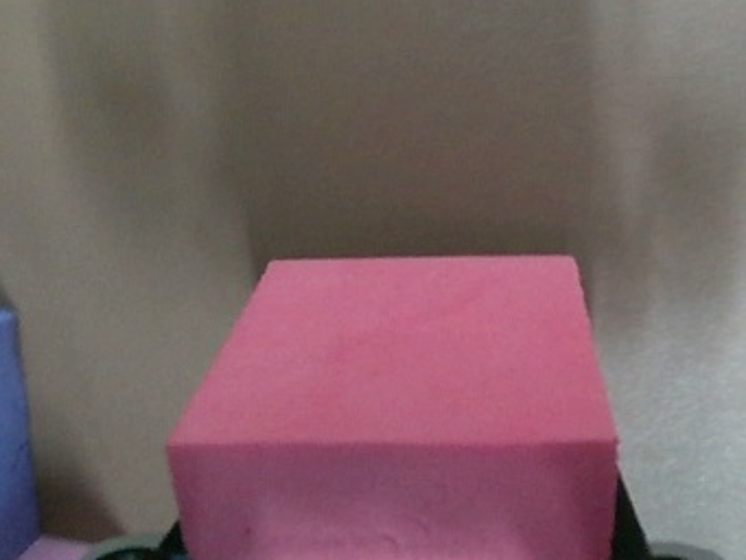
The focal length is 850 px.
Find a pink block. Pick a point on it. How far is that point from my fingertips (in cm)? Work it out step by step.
Where the fingertips would meet: at (421, 520), depth ≈ 16.4 cm
Pink block: at (392, 451), depth ≈ 11.0 cm
Ahead = object depth - fingertip depth = 11.0 - 16.4 = -5.4 cm
Right of the fingertips ≈ 0.0 cm
Down from the fingertips ≈ -3.0 cm
Total distance = √(ahead² + right² + down²) = √((-5.4)² + 0.0² + (-3.0)²) = 6.2 cm
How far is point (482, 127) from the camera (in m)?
0.168
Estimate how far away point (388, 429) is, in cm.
11.2
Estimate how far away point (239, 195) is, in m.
0.180
